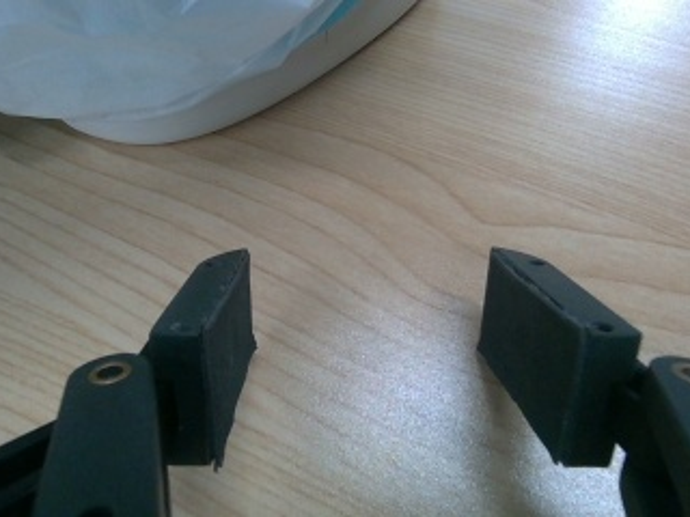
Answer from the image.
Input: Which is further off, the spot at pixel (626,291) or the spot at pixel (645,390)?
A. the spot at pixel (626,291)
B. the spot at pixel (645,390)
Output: A
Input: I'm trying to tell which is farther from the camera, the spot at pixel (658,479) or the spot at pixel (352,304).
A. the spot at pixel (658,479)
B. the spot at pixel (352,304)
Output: B
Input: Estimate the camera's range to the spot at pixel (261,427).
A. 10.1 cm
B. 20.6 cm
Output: A
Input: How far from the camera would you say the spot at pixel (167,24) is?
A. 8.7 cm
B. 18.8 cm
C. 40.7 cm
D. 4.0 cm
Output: A
